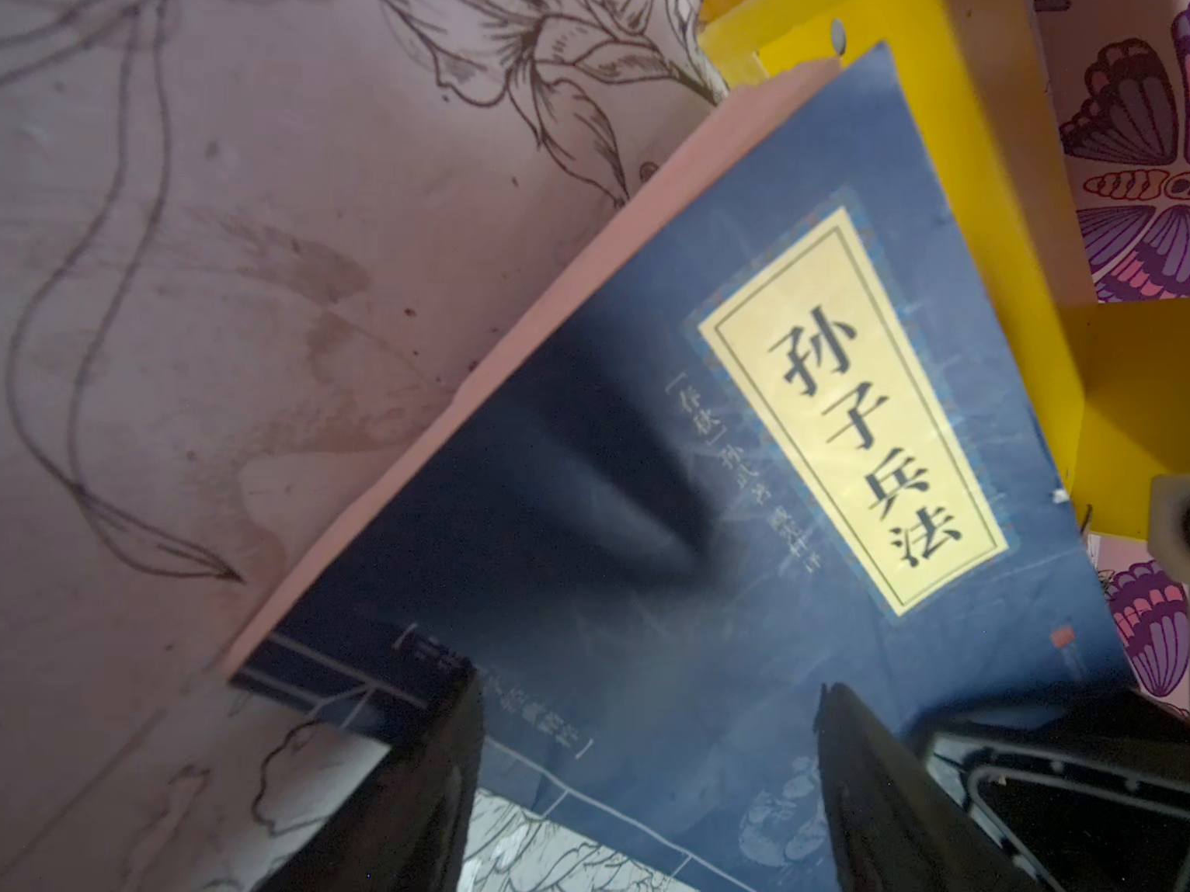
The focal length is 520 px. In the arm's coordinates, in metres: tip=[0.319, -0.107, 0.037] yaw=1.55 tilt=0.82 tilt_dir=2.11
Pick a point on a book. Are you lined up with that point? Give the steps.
Book: pixel (730, 495)
Where the gripper would land if lowered vertically: (583, 677)
Error right in the picture: about 0.020 m
Error up in the picture: about 0.035 m
Picture right, in the arm's axes = (cos(yaw), sin(yaw)) = (cos(1.55), sin(1.55)) = (0.021, 1.000)
Picture up, in the arm's axes = (-sin(yaw), cos(yaw)) = (-1.000, 0.021)
Move = error right * picture right + error up * picture up = 0.020 * (0.021, 1.000) + 0.035 * (-1.000, 0.021) = (-0.035, 0.021) m
Goal = tip + move = (0.319, -0.107) + (-0.035, 0.021) = (0.284, -0.086) m
Distance to move = sqrt((-0.035)^2 + 0.021^2) = 0.041 m
Lined up (within 0.02 m)? 0.041 >= 0.02, so no
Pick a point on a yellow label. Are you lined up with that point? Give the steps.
Yellow label: pixel (808, 340)
Where the gripper would land if lowered vertically: (583, 677)
Error right in the picture: about 0.024 m
Error up in the picture: about 0.064 m
Picture right, in the arm's axes = (cos(yaw), sin(yaw)) = (cos(1.55), sin(1.55)) = (0.021, 1.000)
Picture up, in the arm's axes = (-sin(yaw), cos(yaw)) = (-1.000, 0.021)
Move = error right * picture right + error up * picture up = 0.024 * (0.021, 1.000) + 0.064 * (-1.000, 0.021) = (-0.063, 0.025) m
Goal = tip + move = (0.319, -0.107) + (-0.063, 0.025) = (0.256, -0.082) m
Distance to move = sqrt((-0.063)^2 + 0.025^2) = 0.068 m
Lined up (within 0.02 m)? 0.068 >= 0.02, so no
